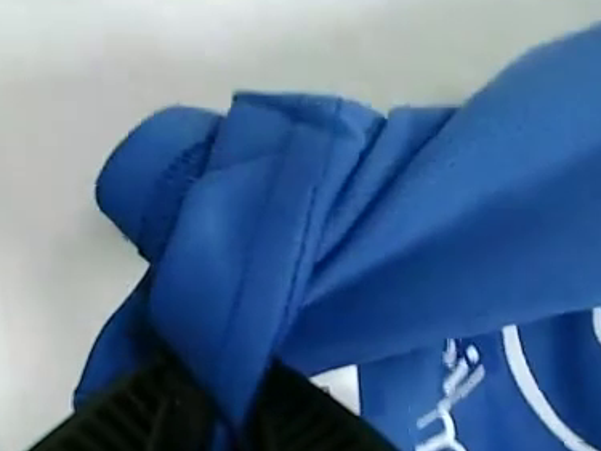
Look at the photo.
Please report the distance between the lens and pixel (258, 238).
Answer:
Looks like 11.6 cm.
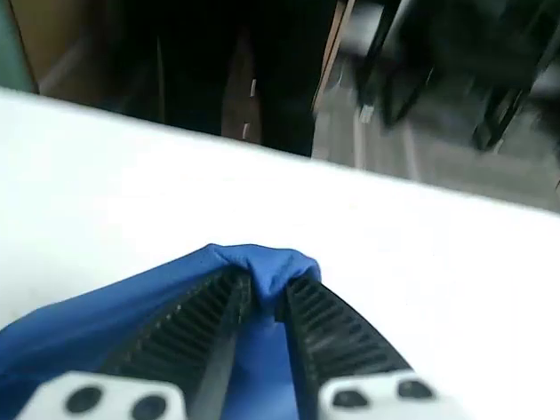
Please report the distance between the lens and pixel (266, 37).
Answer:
Looks like 94.8 cm.
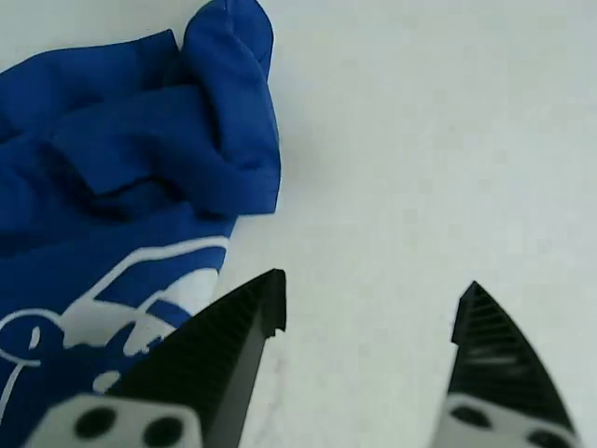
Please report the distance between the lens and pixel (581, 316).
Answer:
Looks like 22.2 cm.
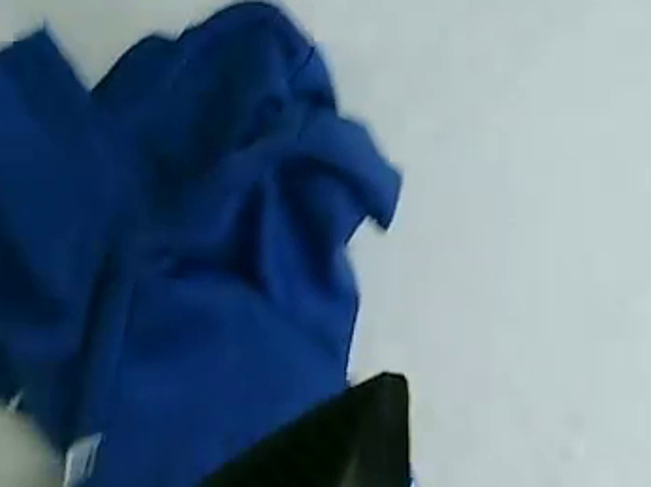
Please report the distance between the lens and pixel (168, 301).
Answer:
Looks like 30.9 cm.
